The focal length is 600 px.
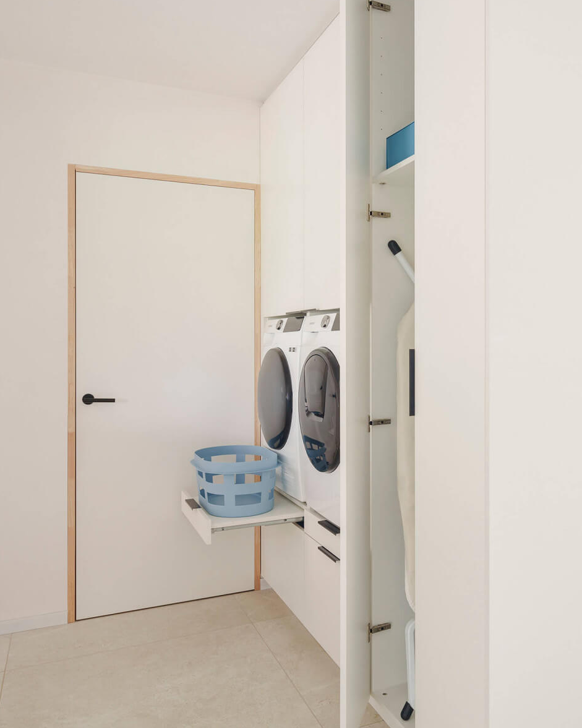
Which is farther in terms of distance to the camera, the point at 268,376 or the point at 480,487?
the point at 268,376

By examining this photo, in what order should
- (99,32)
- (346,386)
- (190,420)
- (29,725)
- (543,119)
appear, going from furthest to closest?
(190,420) → (99,32) → (29,725) → (346,386) → (543,119)

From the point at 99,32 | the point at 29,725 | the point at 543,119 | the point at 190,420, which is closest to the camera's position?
the point at 543,119

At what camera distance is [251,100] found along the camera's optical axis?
313 cm

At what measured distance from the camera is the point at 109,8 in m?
2.28

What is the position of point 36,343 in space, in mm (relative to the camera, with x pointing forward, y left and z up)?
(2788, 1168, 95)

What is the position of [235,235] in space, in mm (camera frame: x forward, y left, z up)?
(3133, 287, 671)

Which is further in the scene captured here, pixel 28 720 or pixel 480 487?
pixel 28 720

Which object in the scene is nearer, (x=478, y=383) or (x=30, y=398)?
(x=478, y=383)

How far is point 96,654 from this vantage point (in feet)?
8.42

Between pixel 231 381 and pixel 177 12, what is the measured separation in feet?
5.52

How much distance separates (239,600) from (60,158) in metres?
2.33

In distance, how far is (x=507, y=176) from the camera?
1254mm

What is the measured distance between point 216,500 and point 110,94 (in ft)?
6.51

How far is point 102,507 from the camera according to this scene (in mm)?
2914

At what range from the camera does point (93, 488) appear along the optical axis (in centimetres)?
290

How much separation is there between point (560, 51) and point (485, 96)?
0.73ft

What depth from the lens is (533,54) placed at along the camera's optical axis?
1.27m

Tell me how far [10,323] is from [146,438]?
2.69 ft

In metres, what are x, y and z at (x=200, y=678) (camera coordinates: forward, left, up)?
(2.36, 0.35, -1.21)

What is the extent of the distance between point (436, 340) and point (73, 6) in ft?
6.37

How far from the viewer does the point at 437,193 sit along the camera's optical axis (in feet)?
4.72

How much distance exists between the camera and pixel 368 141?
1.82 m
